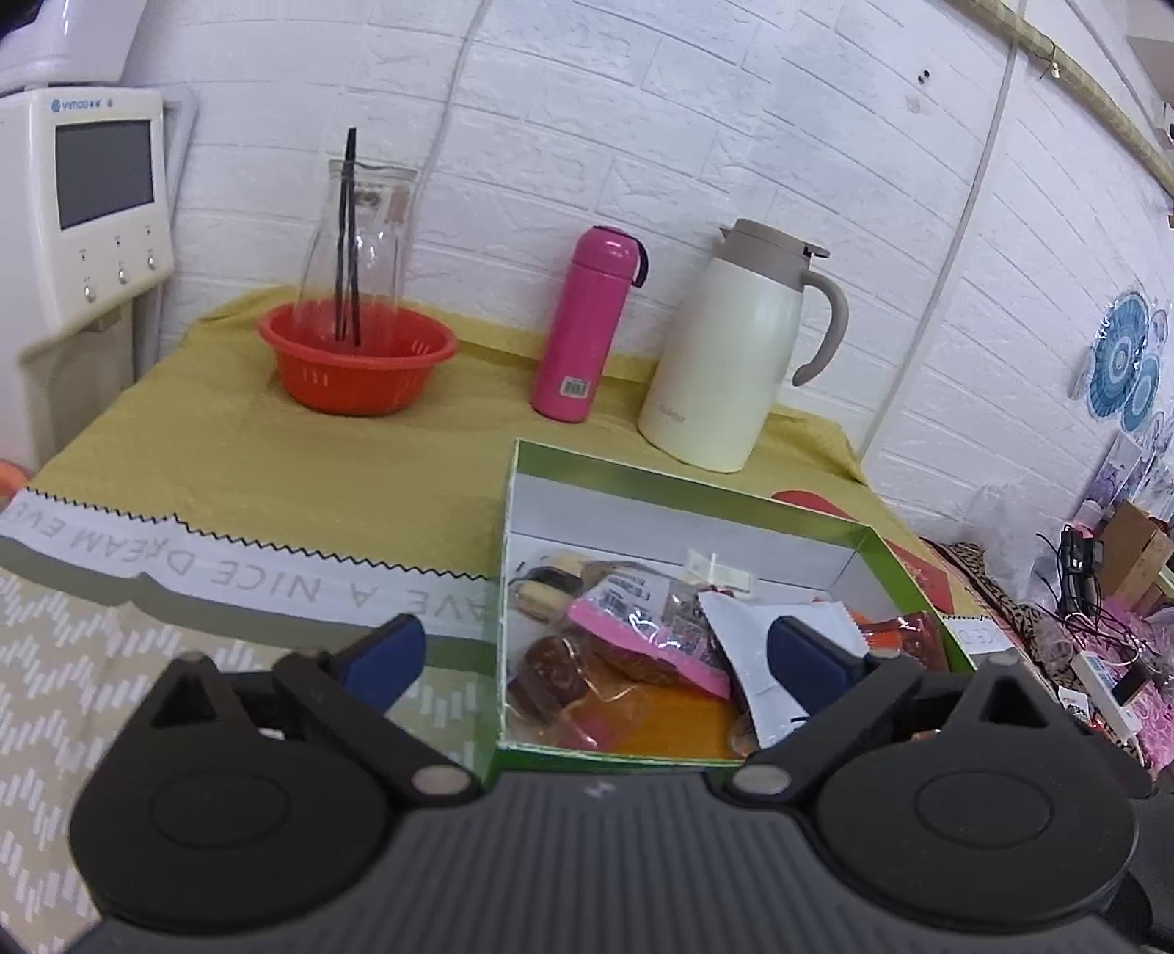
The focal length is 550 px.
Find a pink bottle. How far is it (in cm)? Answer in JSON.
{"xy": [609, 263], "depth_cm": 48.4}
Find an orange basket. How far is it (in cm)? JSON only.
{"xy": [365, 385], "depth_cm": 39.8}
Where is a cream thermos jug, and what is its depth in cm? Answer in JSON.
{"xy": [735, 326], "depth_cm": 50.7}
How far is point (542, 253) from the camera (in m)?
0.537
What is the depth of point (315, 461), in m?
0.351
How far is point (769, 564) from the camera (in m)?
0.392
